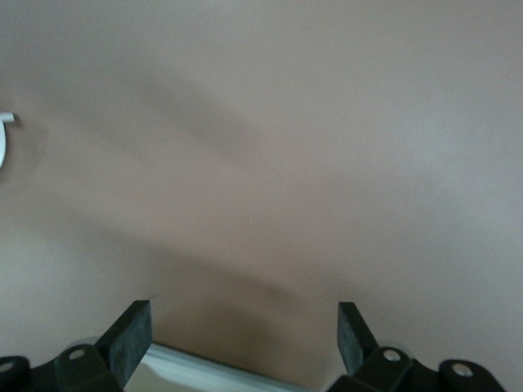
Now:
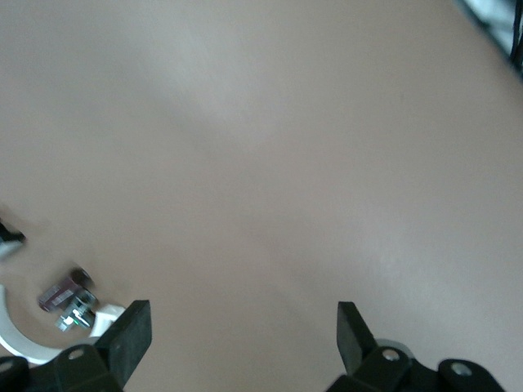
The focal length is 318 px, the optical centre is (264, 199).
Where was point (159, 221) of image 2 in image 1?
out of view
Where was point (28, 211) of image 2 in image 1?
out of view
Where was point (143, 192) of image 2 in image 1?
out of view
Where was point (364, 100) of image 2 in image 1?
out of view
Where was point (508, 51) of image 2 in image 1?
out of view
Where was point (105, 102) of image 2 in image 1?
out of view
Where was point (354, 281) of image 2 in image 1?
[281, 12]
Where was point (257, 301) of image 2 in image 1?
[162, 73]
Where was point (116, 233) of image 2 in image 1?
out of view
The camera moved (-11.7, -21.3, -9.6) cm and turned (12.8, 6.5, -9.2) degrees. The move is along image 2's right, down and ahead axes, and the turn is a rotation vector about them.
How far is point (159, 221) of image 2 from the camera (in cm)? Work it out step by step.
Same point in image 1: out of view, so can't triangulate
Depth by eye ≈ 41.8 cm
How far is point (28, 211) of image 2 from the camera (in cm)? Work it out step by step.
Same point in image 1: out of view, so can't triangulate
Depth by eye ≈ 42.2 cm
